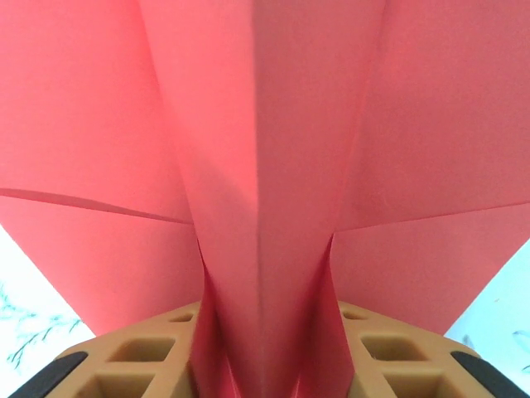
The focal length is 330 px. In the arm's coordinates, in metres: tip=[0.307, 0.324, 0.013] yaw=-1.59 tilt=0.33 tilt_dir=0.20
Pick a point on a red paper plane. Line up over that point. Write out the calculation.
Red paper plane: pixel (265, 124)
Going straight down, the gripper lands at: (267, 317)
Error right in the image ≈ 0.002 m
Error up in the image ≈ 0.052 m
Image right, in the arm's axes = (cos(yaw), sin(yaw)) = (cos(-1.59), sin(-1.59)) = (-0.019, -1.000)
Image up, in the arm's axes = (-sin(yaw), cos(yaw)) = (1.000, -0.019)
Move = error right × image right + error up × image up = 0.002 × (-0.019, -1.000) + 0.052 × (1.000, -0.019) = (0.052, -0.003) m
Goal = tip + move = (0.307, 0.324) + (0.052, -0.003) = (0.359, 0.321) m
Distance to move = √(0.052² + (-0.003)²) = 0.052 m
Lined up before moving (within 0.02 m)? 0.052 ≥ 0.02, so no
